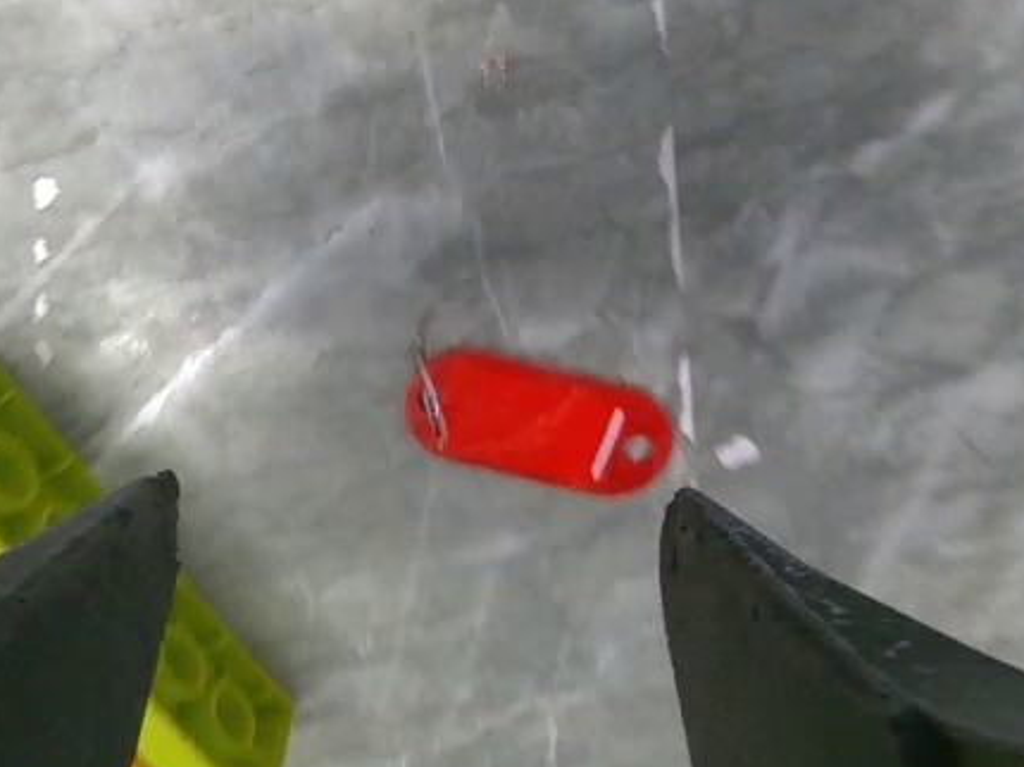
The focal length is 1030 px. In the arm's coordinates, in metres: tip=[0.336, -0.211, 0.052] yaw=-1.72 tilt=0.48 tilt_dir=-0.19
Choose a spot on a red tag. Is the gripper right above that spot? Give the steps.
Red tag: pixel (556, 427)
Going straight down, the gripper lands at: (421, 399)
Offset right in the picture ≈ 0.024 m
Offset up in the picture ≈ -0.005 m
Picture right, in the arm's axes = (cos(yaw), sin(yaw)) = (cos(-1.72), sin(-1.72)) = (-0.149, -0.989)
Picture up, in the arm's axes = (-sin(yaw), cos(yaw)) = (0.989, -0.149)
Move = offset right * picture right + offset up * picture up = 0.024 * (-0.149, -0.989) + (-0.005) * (0.989, -0.149) = (-0.009, -0.023) m
Target = tip + move = (0.336, -0.211) + (-0.009, -0.023) = (0.327, -0.234) m
Length of the move = sqrt((-0.009)^2 + (-0.023)^2) = 0.025 m
Lined up (within 0.02 m)? 0.025 >= 0.02, so no
